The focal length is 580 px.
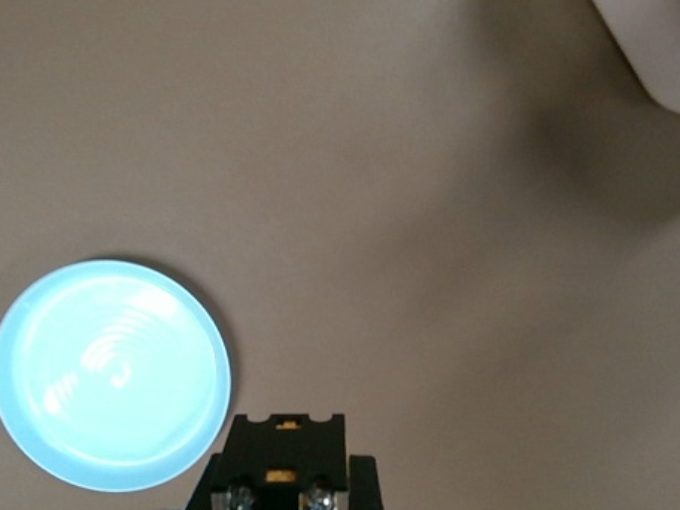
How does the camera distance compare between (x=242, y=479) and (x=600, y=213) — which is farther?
(x=600, y=213)

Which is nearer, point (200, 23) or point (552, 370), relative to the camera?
point (200, 23)

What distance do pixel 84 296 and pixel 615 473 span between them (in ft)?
1.523

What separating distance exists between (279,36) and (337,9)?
0.048 meters

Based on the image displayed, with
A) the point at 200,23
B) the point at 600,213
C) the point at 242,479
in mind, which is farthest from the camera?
the point at 600,213

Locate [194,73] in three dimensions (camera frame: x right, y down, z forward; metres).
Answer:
(-0.110, -0.137, 0.443)

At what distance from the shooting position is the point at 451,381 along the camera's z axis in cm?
47.3

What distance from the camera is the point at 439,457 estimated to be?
47.7 centimetres

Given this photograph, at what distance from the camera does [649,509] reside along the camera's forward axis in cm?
49.2

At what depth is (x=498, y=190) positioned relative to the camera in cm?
46.3

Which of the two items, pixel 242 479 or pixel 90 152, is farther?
pixel 90 152

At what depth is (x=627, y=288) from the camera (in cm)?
47.5

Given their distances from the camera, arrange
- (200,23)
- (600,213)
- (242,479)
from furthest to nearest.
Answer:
(600,213)
(200,23)
(242,479)

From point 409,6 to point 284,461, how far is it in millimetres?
402

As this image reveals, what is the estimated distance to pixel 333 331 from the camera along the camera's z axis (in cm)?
46.4

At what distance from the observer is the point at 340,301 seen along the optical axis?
463mm

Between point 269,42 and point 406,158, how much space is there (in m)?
0.136

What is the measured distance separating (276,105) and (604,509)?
43.7 centimetres

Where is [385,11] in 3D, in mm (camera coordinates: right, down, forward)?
(34, -184, 447)

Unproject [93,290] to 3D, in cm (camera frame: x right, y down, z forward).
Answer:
(-19.2, 2.7, 44.2)

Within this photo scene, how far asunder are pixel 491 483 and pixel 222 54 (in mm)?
410

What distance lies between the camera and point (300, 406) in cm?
46.8

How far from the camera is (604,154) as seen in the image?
46.6 centimetres
